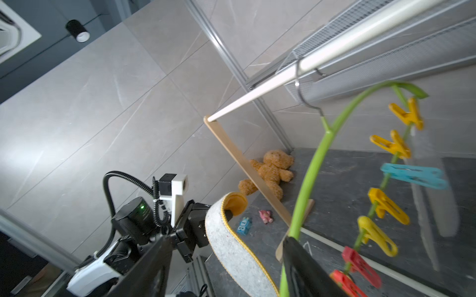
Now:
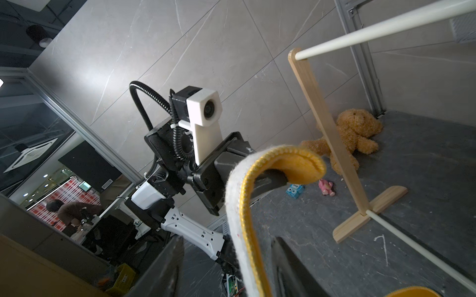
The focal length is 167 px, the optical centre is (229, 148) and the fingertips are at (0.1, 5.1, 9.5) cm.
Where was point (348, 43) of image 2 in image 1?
[235, 107]
